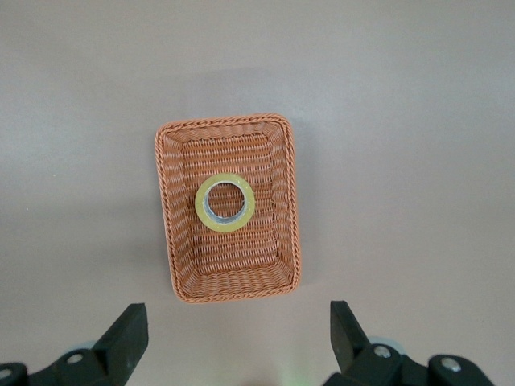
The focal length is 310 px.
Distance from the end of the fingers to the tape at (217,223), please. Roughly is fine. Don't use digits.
Seventeen inches.
